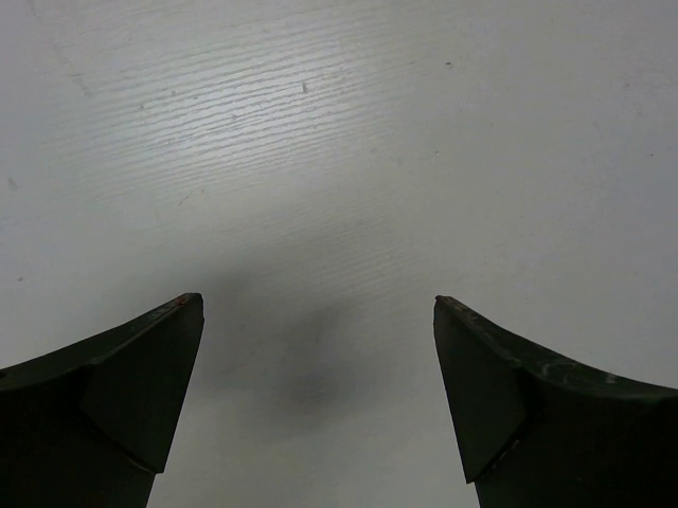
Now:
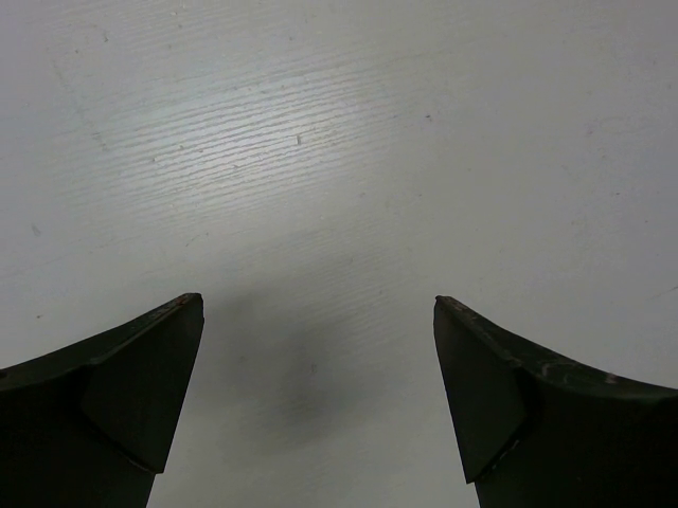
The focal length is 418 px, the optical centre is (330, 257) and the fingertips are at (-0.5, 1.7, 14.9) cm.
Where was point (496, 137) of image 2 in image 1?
[522, 88]
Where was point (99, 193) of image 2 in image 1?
[82, 143]
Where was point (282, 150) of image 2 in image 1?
[286, 99]
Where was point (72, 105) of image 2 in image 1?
[48, 41]
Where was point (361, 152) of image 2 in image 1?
[373, 102]
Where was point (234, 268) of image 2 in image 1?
[233, 231]
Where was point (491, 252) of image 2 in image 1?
[511, 217]
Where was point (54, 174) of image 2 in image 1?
[31, 120]
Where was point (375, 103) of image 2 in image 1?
[390, 46]
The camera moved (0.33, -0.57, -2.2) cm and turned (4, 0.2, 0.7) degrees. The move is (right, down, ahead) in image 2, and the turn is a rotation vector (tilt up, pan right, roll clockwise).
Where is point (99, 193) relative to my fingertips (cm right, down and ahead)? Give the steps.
Same point in image 1: (82, 143)
Lens distortion: small
Corrected for the turn = (82, 143) rotated by (-4, -0.2, -0.7) degrees = (83, 177)
Disparity in x = 83 - 99 = -16 px
Pixels from centre = 83 - 330 = -247 px
Depth = (focal length * move right - pixels from centre * move ahead) / disparity = (418 * 0.33 - (-247) * (-2.2)) / (-16) = (137.94 - 543.4) / (-16) = -405.46 / (-16) = 25.3 cm
Right of the camera ~ -14.2 cm
Down from the camera ~ -4.0 cm
Offset = (right, down, depth) - fingertips = (-14.2, -4.0, 25.3) - (-0.5, 1.7, 14.9) = (-13.7, -5.7, 10.4) cm
Between the fingers? no
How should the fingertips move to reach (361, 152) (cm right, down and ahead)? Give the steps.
Same point in image 1: (373, 102)
Lens distortion: small
Corrected for the turn = (373, 102) rotated by (-4, -0.2, -0.7) degrees = (369, 134)
Disparity in y = 134 - 152 = -18 px
Pixels from centre = 134 - 257 = -123 px
Depth = (focal length * move down - pixels from centre * move ahead) / disparity = (418 * (-0.57) - (-123) * (-2.2)) / (-18) = (-238.26 - 270.6) / (-18) = -508.86 / (-18) = 28.3 cm
Right of the camera = (x - centre x) * depth / focal length = (361 - 330) * 28.3 / 418 = 2.1 cm
Down from the camera = (y - centre y) * depth / focal length = (152 - 257) * 28.3 / 418 = -7.1 cm
Offset = (right, down, depth) - fingertips = (2.1, -7.1, 28.3) - (-0.5, 1.7, 14.9) = (2.6, -8.8, 13.4) cm
Between the fingers? no
